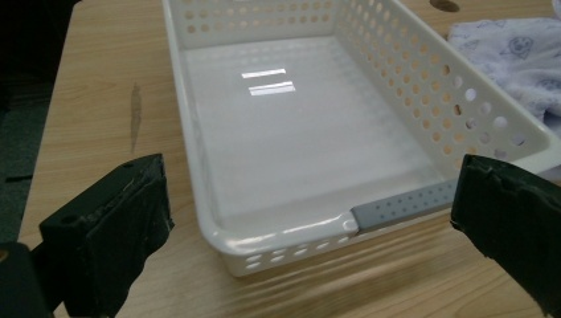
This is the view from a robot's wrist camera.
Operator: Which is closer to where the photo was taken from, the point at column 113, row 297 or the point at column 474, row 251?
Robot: the point at column 113, row 297
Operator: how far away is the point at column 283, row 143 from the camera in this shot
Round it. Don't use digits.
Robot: twenty-five centimetres
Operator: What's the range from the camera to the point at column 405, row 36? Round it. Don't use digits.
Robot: twenty-six centimetres
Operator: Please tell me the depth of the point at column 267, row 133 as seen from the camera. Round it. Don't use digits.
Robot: twenty-six centimetres
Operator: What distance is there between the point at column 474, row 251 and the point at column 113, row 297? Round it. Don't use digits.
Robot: twenty-three centimetres
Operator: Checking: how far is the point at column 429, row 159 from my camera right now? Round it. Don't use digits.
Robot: twenty-six centimetres
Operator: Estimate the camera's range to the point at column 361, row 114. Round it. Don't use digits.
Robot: twenty-nine centimetres
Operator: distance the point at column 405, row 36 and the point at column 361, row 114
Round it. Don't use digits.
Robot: eight centimetres
